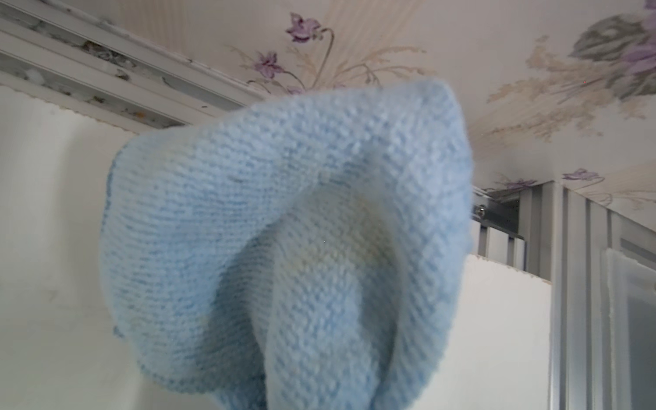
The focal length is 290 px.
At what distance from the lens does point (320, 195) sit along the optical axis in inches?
2.53

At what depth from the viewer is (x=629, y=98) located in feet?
0.57

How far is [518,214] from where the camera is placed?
0.917 feet

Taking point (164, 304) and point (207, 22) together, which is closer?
point (164, 304)

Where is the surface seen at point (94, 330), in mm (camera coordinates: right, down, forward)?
(-100, 50, 118)

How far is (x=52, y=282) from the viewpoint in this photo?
0.12 metres

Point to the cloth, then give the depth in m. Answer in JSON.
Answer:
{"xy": [296, 227], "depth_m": 0.066}

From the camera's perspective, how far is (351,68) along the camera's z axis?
191mm

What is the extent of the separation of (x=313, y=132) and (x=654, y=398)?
37.1 cm

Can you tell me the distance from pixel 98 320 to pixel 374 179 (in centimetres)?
13.3

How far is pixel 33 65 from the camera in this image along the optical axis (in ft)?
0.48

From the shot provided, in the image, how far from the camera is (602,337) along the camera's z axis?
245 millimetres

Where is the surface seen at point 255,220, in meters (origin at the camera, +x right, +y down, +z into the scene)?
(-0.017, 0.003, 0.068)

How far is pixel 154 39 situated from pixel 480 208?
0.29 metres

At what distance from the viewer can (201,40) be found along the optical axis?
18.9cm

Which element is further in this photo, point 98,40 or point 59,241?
point 98,40

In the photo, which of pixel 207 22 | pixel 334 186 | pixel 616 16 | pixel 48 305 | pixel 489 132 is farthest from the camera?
pixel 489 132

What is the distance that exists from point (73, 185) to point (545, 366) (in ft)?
1.00
